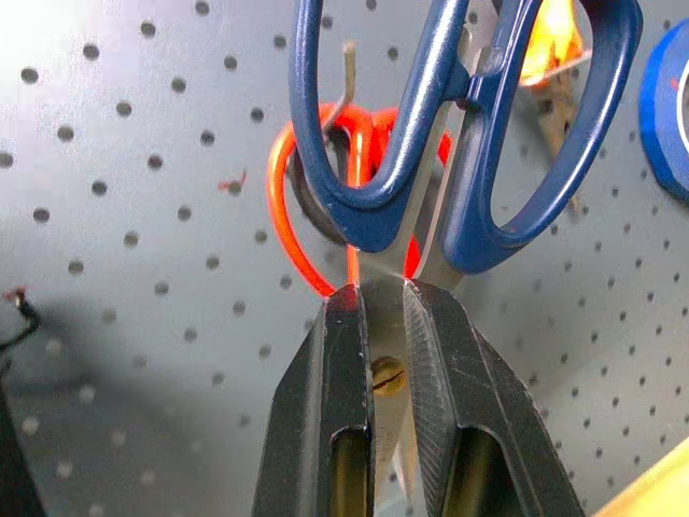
### What's the z-distance of the spot at pixel 142,352 from the camera? Use inches. Tell me briefly.
In this image, the depth of the spot at pixel 142,352 is roughly 7.4in.

### What's the z-distance of the spot at pixel 296,316 from the camera? Use inches. Tell me briefly.
In this image, the depth of the spot at pixel 296,316 is roughly 8.0in.

### What's the z-distance of the spot at pixel 331,263 from the camera? Use inches. Tell me briefly.
In this image, the depth of the spot at pixel 331,263 is roughly 8.1in.

### What's the z-distance of the spot at pixel 190,475 from the camera? Use inches. Tell me briefly.
In this image, the depth of the spot at pixel 190,475 is roughly 7.9in.

